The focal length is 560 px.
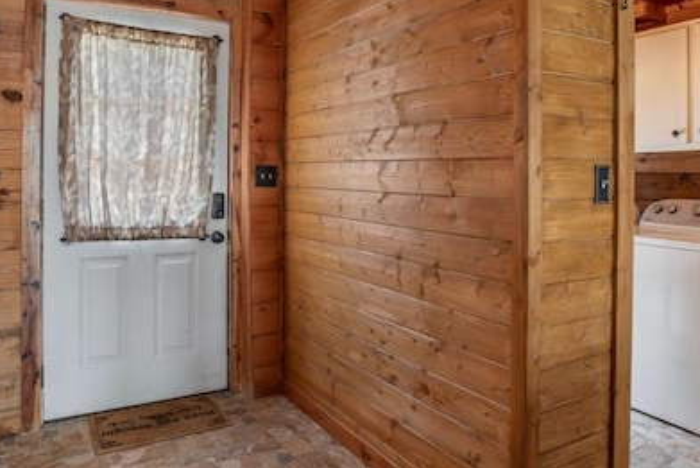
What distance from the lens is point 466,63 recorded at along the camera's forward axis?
6.26 ft

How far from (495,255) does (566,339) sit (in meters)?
0.36

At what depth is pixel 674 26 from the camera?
3246mm

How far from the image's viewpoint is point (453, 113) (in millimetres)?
1979

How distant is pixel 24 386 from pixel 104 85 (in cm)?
155

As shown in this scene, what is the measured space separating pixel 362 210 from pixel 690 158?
2530 millimetres

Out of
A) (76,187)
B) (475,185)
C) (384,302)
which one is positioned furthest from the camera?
(76,187)

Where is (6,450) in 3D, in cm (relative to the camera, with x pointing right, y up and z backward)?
(-157, -97, -270)

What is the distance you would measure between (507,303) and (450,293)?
28 centimetres

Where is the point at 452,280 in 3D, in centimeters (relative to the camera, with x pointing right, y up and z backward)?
(37, -16, -206)

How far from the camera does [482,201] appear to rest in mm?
1895

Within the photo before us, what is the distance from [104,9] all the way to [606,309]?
2773 mm

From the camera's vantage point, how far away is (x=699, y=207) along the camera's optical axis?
318cm

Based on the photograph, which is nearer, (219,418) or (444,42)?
(444,42)

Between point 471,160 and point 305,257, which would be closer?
point 471,160

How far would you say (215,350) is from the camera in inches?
133

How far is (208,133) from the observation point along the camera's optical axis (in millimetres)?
3192

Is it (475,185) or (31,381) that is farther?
(31,381)

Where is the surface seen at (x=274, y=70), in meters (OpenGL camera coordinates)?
(-0.44, 0.95, -3.20)

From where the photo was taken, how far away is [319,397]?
298 cm

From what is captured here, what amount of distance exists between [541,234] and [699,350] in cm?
151

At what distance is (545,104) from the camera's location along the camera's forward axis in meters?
1.74

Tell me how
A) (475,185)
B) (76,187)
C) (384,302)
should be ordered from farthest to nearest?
(76,187)
(384,302)
(475,185)
